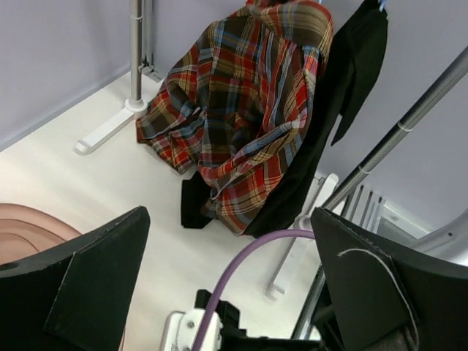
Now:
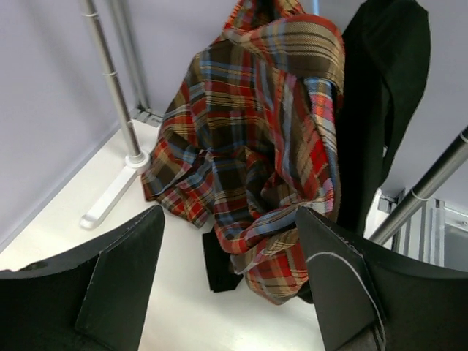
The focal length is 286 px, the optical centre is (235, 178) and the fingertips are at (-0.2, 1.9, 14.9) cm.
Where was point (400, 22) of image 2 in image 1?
[371, 24]
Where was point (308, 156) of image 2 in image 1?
[294, 97]
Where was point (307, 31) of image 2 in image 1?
[311, 13]
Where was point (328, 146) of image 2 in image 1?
[309, 88]
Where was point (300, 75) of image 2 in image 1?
[300, 43]
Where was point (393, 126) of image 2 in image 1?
[353, 91]
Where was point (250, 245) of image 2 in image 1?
[235, 165]
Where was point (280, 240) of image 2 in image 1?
[263, 150]
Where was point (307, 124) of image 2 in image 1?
[298, 75]
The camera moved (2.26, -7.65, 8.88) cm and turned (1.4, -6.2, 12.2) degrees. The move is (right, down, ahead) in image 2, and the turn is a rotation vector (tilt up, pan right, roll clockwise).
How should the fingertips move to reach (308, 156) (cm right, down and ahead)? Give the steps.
In image 1: (294, 97)
Lens distortion: small
Corrected for the turn = (294, 97) rotated by (-1.4, 6.2, -12.2) degrees = (308, 88)
Parallax in y = 88 - 156 = -68 px
Pixels from centre = 88 - 178 = -90 px
Depth = (focal length × move down - pixels from centre × move ahead) / parallax = (286 × (-7.65) - (-90) × 8.88) / (-68) = (-2187.9 - (-799.2)) / (-68) = -1388.7 / (-68) = 20.4 cm
Right of the camera = (x - centre x) × depth / focal length = (308 - 235) × 20.4 / 286 = 5.2 cm
Down from the camera = (y - centre y) × depth / focal length = (156 - 178) × 20.4 / 286 = -1.6 cm
From the fingertips = (right, down, depth) - fingertips = (5.2, -1.6, 20.4) - (-0.2, 1.9, 14.9) = (5.4, -3.5, 5.5) cm
Is that point where the fingertips would close? no
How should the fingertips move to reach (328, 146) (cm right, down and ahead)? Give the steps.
In image 1: (309, 88)
Lens distortion: small
Corrected for the turn = (309, 88) rotated by (-1.4, 6.2, -12.2) degrees = (321, 76)
Parallax in y = 76 - 146 = -70 px
Pixels from centre = 76 - 178 = -102 px
Depth = (focal length × move down - pixels from centre × move ahead) / parallax = (286 × (-7.65) - (-102) × 8.88) / (-70) = (-2187.9 - (-905.76)) / (-70) = -1282.14 / (-70) = 18.3 cm
Right of the camera = (x - centre x) × depth / focal length = (328 - 235) × 18.3 / 286 = 6.0 cm
Down from the camera = (y - centre y) × depth / focal length = (146 - 178) × 18.3 / 286 = -2.0 cm
From the fingertips = (right, down, depth) - fingertips = (6.0, -2.0, 18.3) - (-0.2, 1.9, 14.9) = (6.2, -3.9, 3.4) cm
Is that point where the fingertips would close? no
